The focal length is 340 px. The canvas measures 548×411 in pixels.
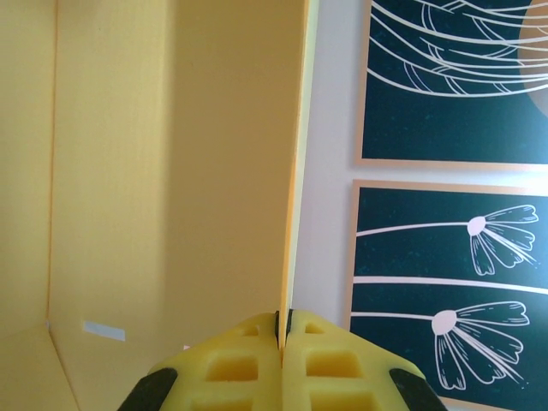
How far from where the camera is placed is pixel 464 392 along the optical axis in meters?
0.495

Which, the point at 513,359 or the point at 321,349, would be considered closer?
the point at 321,349

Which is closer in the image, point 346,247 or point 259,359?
point 259,359

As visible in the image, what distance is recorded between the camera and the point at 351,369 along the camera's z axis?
70 millimetres

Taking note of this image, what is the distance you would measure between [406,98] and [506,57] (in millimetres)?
135

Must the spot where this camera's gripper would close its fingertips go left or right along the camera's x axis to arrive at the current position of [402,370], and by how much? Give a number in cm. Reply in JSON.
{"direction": "right", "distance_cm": 2.2}

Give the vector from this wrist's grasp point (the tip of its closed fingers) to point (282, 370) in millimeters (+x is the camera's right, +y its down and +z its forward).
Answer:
(0, -5, -31)

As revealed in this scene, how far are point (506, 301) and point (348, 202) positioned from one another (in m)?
0.261

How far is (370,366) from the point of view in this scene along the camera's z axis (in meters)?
0.064

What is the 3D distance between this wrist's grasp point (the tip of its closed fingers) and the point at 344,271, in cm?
45.3

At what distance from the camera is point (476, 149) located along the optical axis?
470 mm

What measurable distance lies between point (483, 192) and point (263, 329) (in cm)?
49.4

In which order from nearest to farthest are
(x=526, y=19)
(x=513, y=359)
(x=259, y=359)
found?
(x=259, y=359)
(x=526, y=19)
(x=513, y=359)

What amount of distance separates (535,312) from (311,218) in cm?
33.7

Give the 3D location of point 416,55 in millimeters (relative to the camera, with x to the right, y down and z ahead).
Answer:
(205, -221, 482)

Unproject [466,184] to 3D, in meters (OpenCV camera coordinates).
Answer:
(0.273, -0.035, 0.476)

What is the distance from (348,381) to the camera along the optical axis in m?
0.061

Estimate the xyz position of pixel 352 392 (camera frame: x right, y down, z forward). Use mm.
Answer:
(14, 32, 58)

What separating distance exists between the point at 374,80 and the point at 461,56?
120mm

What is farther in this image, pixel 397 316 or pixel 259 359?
pixel 397 316

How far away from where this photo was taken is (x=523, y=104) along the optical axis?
0.452 meters

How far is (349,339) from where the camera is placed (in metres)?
0.073

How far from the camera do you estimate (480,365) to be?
1.597 feet

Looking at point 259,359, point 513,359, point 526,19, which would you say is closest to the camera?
point 259,359

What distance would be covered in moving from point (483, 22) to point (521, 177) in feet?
0.716

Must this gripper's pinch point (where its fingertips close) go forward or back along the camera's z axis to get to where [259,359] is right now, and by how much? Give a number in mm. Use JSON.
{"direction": "back", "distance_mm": 25}

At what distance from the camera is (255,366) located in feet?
0.228
